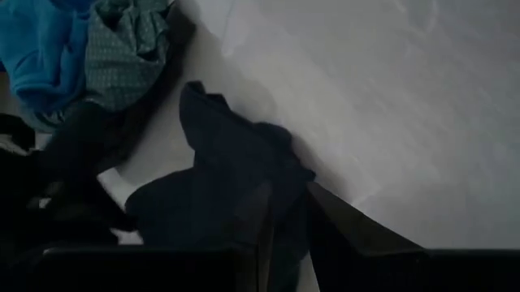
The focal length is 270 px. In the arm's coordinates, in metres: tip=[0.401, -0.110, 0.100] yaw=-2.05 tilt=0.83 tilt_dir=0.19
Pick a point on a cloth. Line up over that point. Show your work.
Cloth: pixel (44, 24)
Where the gripper would land: (357, 203)
Offset right in the picture ≈ -0.258 m
Offset up in the picture ≈ 0.180 m
Picture right, in the arm's axes = (cos(yaw), sin(yaw)) = (cos(-2.05), sin(-2.05)) = (-0.461, -0.887)
Picture up, in the arm's axes = (-sin(yaw), cos(yaw)) = (0.887, -0.461)
Move = offset right × picture right + offset up × picture up = -0.258 × (-0.461, -0.887) + 0.180 × (0.887, -0.461) = (0.279, 0.146) m
New position = tip + move = (0.401, -0.110) + (0.279, 0.146) = (0.680, 0.036) m
Distance to move = √(0.279² + 0.146²) = 0.315 m
Already lined up (within 0.02 m)? 0.315 ≥ 0.02, so no
